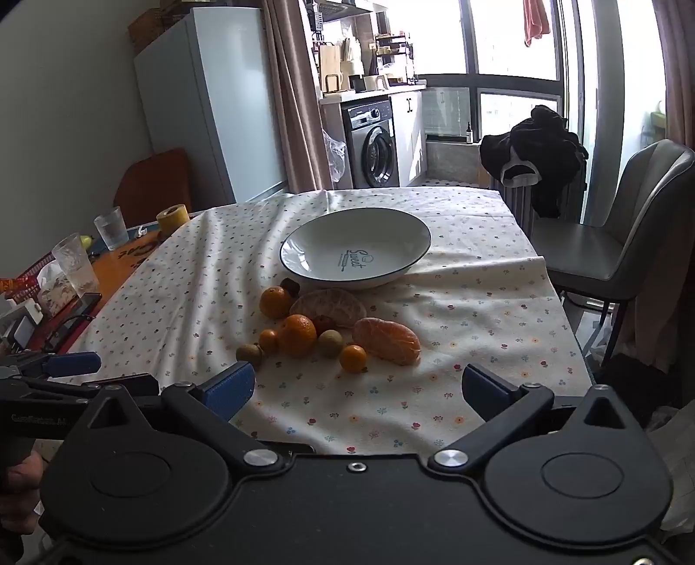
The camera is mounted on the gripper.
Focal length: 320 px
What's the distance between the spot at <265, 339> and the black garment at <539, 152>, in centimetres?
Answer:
121.3 cm
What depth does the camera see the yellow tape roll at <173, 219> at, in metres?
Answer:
0.674 m
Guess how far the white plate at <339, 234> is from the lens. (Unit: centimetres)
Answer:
50.5 cm
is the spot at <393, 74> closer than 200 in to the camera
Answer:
Yes
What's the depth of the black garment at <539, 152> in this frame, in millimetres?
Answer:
1033 mm
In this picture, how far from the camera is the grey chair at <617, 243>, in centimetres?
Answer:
92.7 cm
